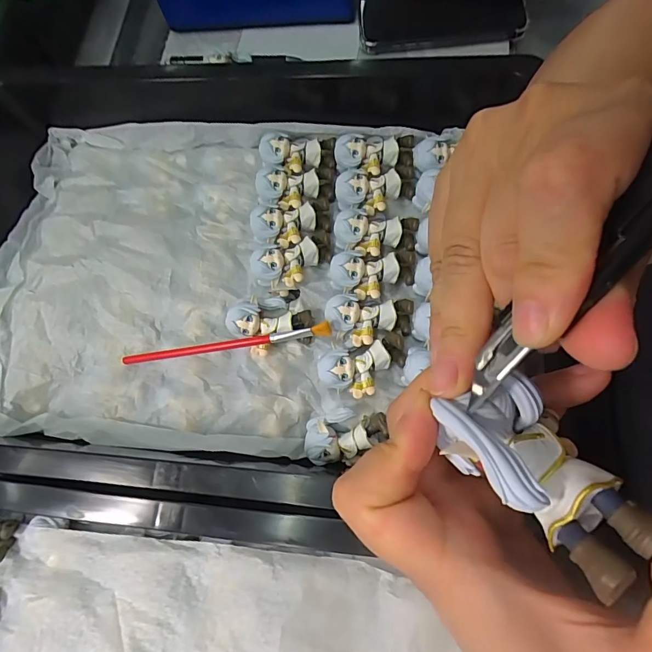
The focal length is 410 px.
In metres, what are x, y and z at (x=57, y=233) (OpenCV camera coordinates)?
(-0.225, -0.078, 0.343)

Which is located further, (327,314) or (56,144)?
(56,144)

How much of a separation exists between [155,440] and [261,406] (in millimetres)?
79

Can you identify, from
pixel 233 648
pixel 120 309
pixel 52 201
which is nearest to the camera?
pixel 233 648

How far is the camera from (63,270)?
0.326 metres

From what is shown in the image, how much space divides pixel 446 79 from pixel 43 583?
1.512ft

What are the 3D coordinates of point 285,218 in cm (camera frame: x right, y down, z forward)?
(-3.1, -8.4, 32.0)

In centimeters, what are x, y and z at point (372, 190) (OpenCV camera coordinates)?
(3.6, -10.6, 32.1)

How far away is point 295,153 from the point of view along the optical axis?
0.333 metres

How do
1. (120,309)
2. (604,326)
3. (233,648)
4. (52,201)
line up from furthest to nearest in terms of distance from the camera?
(52,201) > (120,309) > (233,648) > (604,326)

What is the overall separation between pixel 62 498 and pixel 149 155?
0.928 ft

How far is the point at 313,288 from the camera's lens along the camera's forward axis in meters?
0.322

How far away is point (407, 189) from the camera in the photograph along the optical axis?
0.331m

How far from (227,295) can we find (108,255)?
10.1 centimetres

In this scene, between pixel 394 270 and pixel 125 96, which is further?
pixel 125 96

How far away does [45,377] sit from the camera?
318 millimetres

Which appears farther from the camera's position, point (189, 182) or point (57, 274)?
point (189, 182)

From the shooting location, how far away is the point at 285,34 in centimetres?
43.6

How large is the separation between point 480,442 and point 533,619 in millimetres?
43

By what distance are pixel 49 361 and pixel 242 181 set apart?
211 mm

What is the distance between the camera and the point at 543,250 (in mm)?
90

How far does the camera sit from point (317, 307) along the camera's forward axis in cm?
32.0

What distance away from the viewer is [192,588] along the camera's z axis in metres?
0.264
